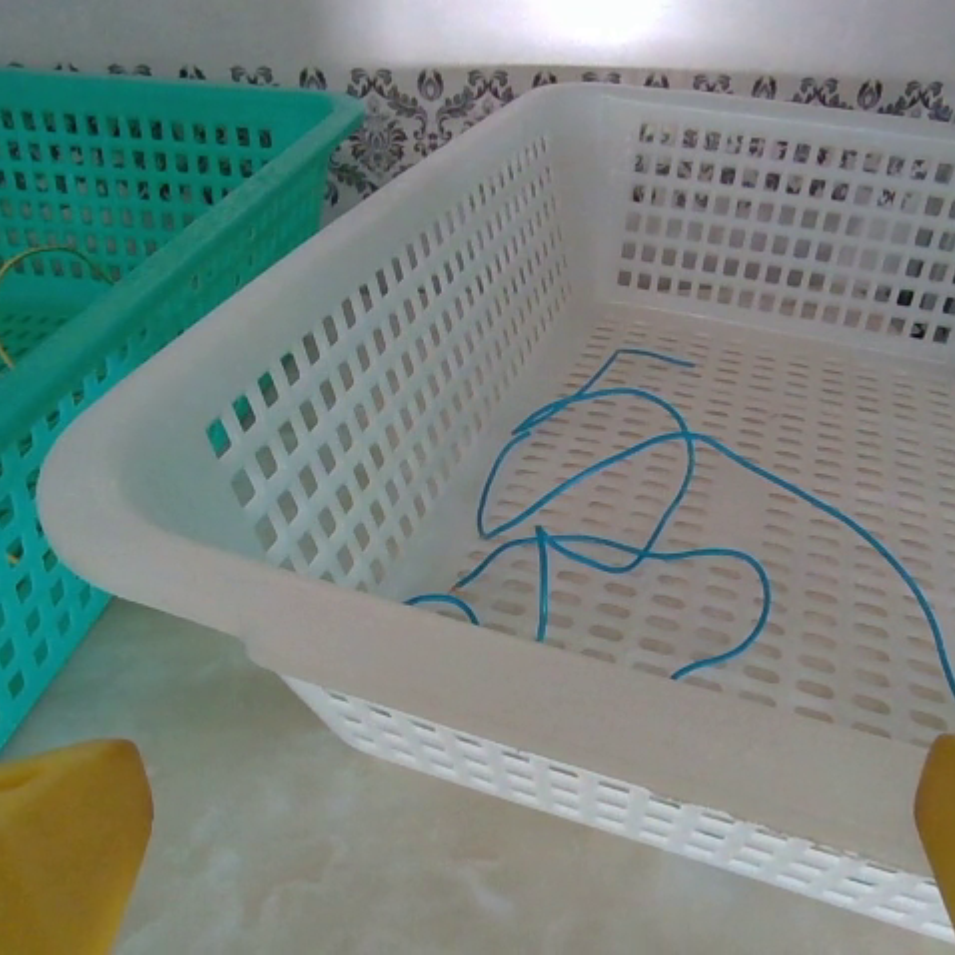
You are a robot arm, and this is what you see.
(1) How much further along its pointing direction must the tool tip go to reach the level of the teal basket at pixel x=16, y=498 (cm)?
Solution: 9.0cm
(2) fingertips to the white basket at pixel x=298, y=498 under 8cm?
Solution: nope
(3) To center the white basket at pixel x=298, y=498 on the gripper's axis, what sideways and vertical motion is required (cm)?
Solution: 6.4cm left and 2.3cm down
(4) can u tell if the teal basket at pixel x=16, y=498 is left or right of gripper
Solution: left
